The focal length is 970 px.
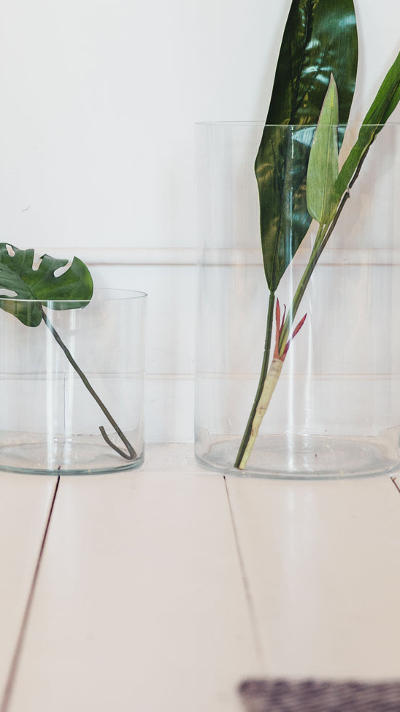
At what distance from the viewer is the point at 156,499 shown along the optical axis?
902mm

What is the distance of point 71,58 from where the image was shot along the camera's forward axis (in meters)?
1.08

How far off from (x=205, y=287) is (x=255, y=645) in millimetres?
481

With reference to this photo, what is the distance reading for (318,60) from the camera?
1.00m

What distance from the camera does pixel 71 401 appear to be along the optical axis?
3.19ft

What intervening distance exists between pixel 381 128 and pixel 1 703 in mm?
657

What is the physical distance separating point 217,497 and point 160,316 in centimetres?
28

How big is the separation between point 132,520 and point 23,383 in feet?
0.68

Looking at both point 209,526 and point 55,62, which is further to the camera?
point 55,62

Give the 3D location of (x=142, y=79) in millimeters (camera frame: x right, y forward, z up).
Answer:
(-65, 1083, 316)

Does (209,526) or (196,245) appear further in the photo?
(196,245)

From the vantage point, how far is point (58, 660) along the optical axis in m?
0.57

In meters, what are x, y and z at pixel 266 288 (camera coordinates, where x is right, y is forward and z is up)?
(0.07, 0.98, 0.07)

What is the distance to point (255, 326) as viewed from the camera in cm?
99

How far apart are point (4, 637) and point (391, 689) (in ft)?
0.76

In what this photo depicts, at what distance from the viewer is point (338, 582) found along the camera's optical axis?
0.70 metres

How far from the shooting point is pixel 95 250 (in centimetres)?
110

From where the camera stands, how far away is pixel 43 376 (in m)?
0.96

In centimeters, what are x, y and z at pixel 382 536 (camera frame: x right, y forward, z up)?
(15, 80, -14)

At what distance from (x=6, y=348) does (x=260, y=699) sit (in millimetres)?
531
